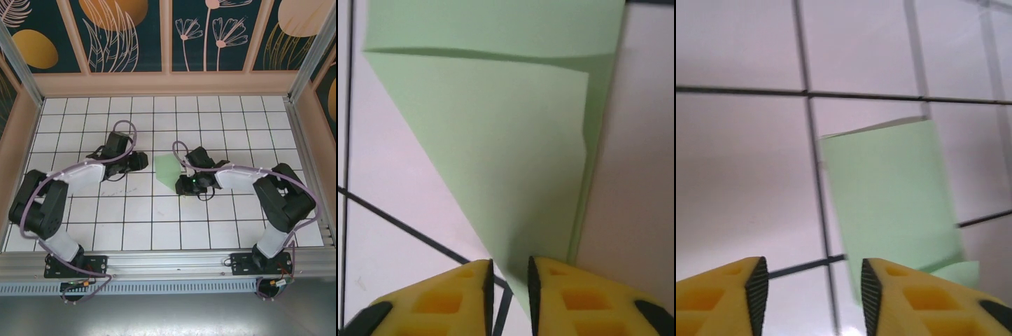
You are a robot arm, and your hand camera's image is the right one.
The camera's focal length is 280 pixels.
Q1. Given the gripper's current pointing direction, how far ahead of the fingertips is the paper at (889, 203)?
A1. About 8.8 centimeters

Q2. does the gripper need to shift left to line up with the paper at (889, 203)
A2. No

